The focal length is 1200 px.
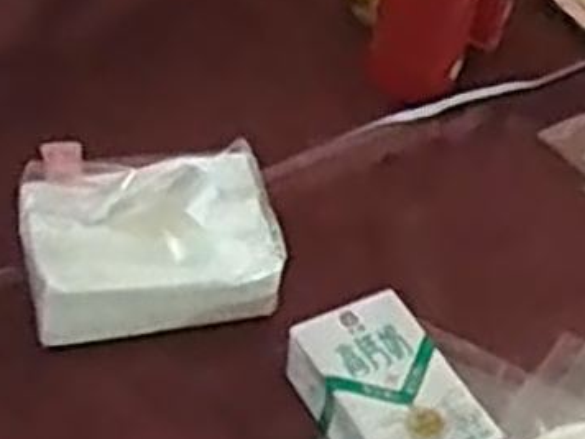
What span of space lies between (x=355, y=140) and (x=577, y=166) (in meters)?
0.144

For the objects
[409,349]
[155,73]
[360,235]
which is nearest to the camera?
[409,349]

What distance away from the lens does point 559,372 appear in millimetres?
659

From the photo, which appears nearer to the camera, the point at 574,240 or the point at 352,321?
the point at 352,321

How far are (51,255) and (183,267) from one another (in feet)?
0.221

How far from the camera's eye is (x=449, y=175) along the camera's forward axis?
0.753m

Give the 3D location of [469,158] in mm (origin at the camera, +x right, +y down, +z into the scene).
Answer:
(113, -39, 765)

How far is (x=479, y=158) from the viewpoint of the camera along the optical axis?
0.765 meters

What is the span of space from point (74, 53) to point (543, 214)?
33.0 centimetres

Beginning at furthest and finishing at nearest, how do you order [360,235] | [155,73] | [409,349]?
[155,73] > [360,235] > [409,349]

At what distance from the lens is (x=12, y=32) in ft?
2.626

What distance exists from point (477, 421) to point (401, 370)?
1.83 inches

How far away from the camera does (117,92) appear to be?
0.814 meters

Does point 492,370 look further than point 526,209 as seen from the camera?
No

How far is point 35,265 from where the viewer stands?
616 millimetres

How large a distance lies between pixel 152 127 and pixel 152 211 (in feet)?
0.662

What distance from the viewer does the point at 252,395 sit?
63.3 cm

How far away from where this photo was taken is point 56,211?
631 mm

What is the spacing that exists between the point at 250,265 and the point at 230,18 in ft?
0.899

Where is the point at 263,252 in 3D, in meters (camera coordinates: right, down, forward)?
(-0.015, 0.017, 0.638)

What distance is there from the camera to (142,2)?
0.847m

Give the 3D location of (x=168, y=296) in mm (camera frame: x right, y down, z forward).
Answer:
(-65, 41, 636)
